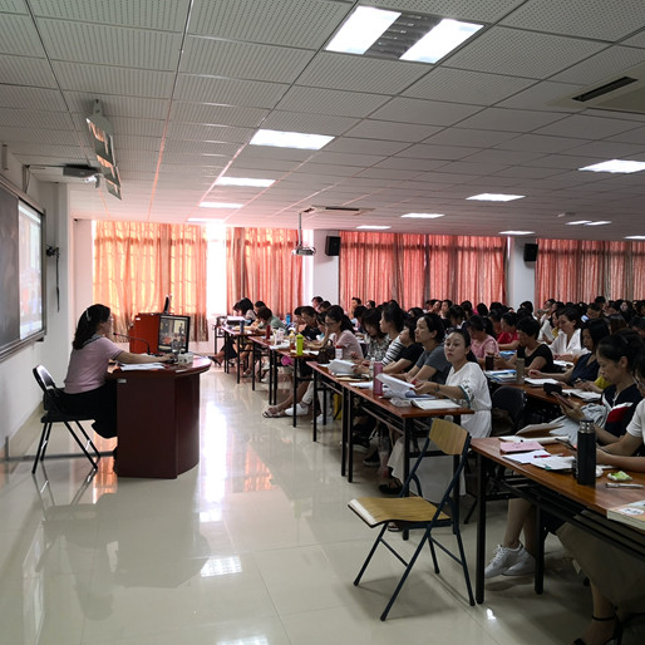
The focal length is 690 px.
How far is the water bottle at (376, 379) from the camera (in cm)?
470.7
